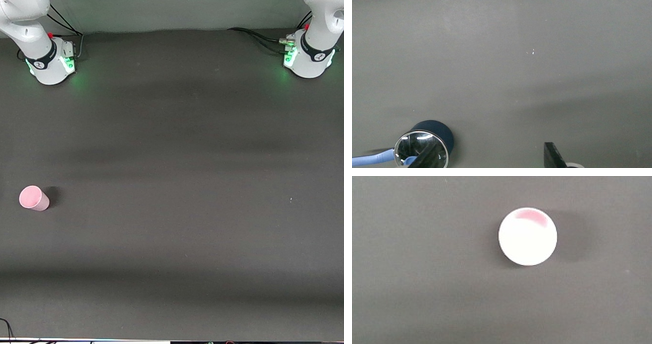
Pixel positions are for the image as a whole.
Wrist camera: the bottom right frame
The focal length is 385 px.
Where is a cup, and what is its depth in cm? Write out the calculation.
Pixel: (527, 235)
Edge pixels: (498, 237), (557, 237)
Size in the image = 557 - 498 = 59 px
Actual size: about 8.7 cm
Depth = focal length * actual size / size in the image = 385 * 8.7 / 59 = 56.8 cm
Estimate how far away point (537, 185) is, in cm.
57.5
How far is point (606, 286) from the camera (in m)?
0.605
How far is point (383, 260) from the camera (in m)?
0.595
